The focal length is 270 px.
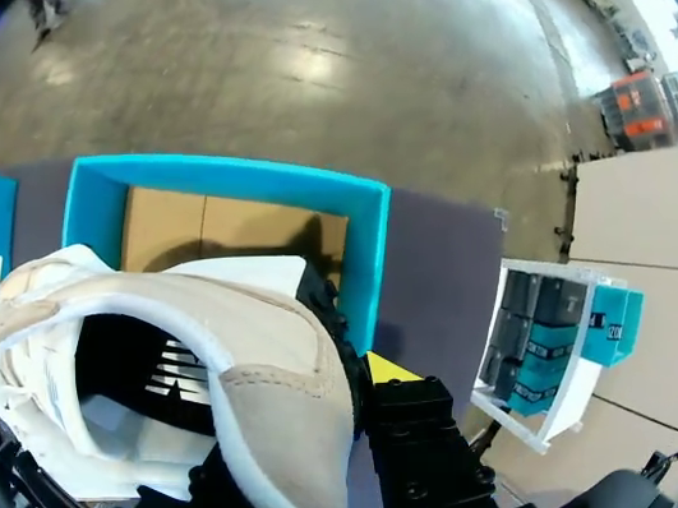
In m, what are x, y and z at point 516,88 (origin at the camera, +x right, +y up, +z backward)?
(1.355, 1.277, -1.438)

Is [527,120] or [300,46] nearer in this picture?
[300,46]

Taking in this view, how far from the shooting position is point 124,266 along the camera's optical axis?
0.323 metres

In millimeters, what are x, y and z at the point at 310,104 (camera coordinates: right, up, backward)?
(-137, 720, -1145)

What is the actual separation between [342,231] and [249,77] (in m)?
1.174

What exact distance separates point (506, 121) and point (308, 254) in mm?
1798

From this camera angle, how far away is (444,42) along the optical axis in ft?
4.254

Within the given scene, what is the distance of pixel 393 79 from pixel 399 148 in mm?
430

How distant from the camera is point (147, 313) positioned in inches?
2.53

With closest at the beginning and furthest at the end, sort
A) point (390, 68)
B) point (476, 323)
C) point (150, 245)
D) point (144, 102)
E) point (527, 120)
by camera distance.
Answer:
point (150, 245) < point (476, 323) < point (144, 102) < point (390, 68) < point (527, 120)

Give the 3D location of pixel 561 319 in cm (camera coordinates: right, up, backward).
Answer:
(103.4, -30.6, -91.0)

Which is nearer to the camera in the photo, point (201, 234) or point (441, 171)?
point (201, 234)

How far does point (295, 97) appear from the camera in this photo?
1.127 metres

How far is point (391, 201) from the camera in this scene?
0.415m

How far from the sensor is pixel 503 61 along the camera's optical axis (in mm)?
1416

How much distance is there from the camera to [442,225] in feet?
1.435

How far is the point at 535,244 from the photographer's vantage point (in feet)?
4.881

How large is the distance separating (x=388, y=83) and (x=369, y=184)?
4.294 ft

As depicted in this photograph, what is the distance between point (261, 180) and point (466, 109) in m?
1.585

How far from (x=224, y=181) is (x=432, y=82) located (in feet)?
4.988

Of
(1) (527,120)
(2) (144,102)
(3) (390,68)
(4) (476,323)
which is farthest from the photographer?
(1) (527,120)

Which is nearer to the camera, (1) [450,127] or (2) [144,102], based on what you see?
(2) [144,102]

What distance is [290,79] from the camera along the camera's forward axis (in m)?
1.117
